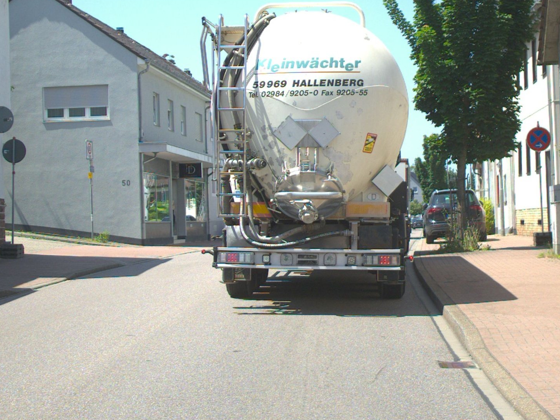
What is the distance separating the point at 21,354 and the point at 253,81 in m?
4.95

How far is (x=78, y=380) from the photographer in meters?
10.8

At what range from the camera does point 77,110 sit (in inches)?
1907

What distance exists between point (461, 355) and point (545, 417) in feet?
11.8

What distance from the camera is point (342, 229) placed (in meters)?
16.7

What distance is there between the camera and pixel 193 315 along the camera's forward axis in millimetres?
16235

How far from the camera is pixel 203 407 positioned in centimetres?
947

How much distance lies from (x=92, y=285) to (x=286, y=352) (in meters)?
11.1

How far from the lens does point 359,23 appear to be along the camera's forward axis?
16262mm

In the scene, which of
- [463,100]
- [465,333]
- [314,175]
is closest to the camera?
[465,333]

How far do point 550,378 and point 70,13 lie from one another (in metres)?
39.8

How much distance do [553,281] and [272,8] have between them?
20.2 feet

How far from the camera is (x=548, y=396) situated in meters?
9.86

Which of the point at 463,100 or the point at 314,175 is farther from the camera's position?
the point at 463,100

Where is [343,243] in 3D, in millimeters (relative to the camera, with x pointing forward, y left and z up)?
(16617, -797, -418)

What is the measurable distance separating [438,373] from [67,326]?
5805 millimetres

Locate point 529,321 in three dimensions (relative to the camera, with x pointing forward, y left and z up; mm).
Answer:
(14324, -2682, -1184)

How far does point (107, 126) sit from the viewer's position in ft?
158

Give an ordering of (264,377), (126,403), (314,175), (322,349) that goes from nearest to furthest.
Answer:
(126,403), (264,377), (322,349), (314,175)

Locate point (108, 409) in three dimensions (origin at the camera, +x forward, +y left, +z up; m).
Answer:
(9.26, 1.19, -1.38)

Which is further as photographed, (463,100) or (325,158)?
(463,100)

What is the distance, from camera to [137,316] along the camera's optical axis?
16522 mm

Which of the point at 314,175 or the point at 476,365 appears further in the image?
the point at 314,175
